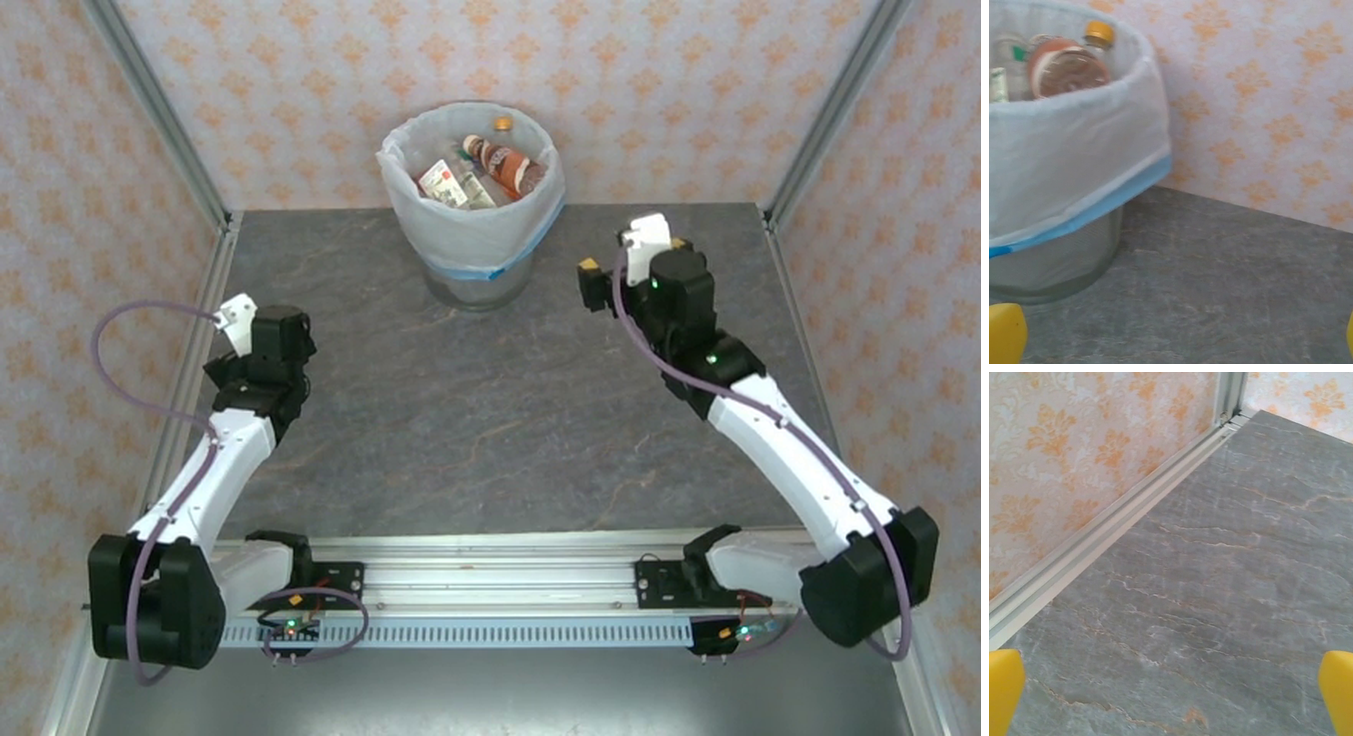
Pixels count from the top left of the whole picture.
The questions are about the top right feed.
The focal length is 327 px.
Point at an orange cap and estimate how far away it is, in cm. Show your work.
Pixel: (1098, 32)
Edges: (1085, 29), (1114, 38)
Apparent size = sqrt((1114 - 1085)^2 + (38 - 29)^2) = 30 px
Actual size: about 3.2 cm
Distance from the camera = focal length * actual size / apparent size = 327 * 3.2 / 30 = 34.9 cm
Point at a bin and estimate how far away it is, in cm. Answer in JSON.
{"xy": [1041, 171], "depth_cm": 24.2}
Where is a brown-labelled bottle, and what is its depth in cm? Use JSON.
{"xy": [1069, 72], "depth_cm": 24.0}
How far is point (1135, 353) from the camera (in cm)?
37.6
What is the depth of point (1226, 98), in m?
0.47
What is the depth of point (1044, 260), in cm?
34.4
